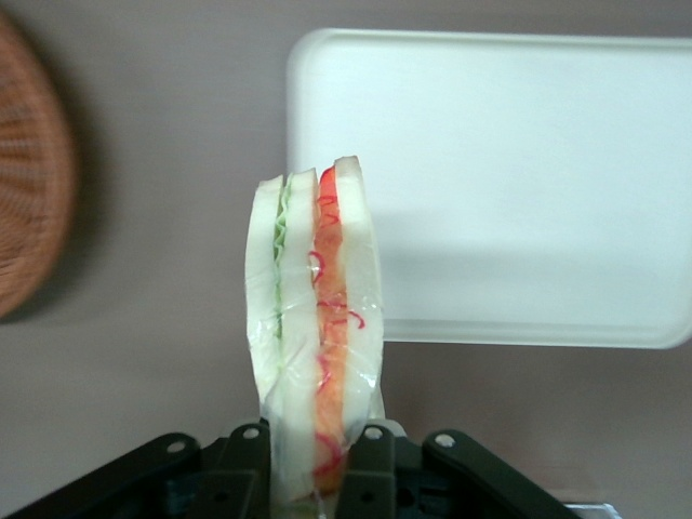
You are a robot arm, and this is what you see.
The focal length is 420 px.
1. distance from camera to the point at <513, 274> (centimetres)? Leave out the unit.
38.5
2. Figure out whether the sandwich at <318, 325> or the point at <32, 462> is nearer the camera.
sandwich at <318, 325>
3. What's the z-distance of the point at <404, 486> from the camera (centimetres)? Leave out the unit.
10.5
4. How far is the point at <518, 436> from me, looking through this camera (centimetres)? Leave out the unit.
42.7
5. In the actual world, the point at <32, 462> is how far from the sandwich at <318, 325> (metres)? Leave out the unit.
0.487
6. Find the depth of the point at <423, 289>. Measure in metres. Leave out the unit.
0.390
